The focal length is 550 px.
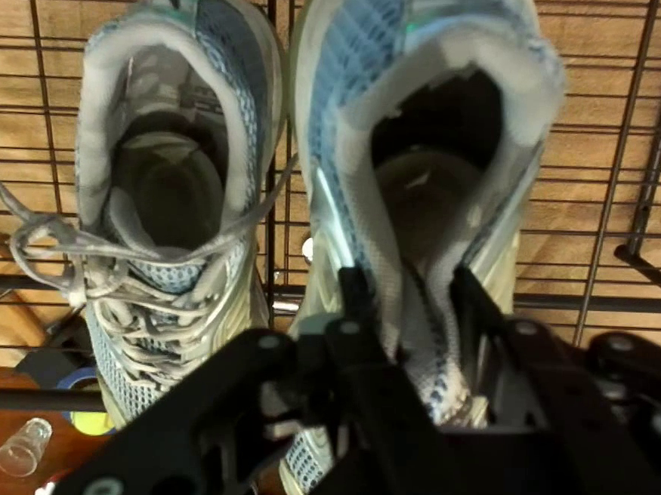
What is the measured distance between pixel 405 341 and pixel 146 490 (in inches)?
3.60

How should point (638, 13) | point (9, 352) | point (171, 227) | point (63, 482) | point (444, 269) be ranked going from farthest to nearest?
point (9, 352)
point (638, 13)
point (171, 227)
point (444, 269)
point (63, 482)

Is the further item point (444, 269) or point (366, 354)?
point (444, 269)

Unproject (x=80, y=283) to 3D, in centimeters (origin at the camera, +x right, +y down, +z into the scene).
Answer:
(-8.9, 1.3, 19.2)

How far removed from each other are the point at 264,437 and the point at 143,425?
1.34 inches

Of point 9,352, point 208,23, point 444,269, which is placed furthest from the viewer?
point 9,352

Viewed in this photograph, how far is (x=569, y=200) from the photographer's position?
57.4 cm

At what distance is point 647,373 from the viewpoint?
0.373ft

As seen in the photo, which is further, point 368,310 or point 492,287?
point 492,287

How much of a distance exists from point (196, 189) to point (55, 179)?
1.378ft

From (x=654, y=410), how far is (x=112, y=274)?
16.9cm

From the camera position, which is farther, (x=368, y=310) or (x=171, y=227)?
(x=171, y=227)

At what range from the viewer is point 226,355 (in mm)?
114

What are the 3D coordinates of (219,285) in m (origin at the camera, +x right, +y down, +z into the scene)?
(-0.043, 0.015, 0.213)

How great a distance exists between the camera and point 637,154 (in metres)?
0.61

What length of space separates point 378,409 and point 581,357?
0.06 meters

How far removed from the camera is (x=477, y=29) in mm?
133

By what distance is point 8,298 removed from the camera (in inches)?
25.67

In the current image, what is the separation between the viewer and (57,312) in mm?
667

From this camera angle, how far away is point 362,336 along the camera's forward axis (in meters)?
0.12

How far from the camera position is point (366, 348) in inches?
4.69

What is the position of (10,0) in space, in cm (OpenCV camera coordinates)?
(-32.0, -24.8, 54.0)
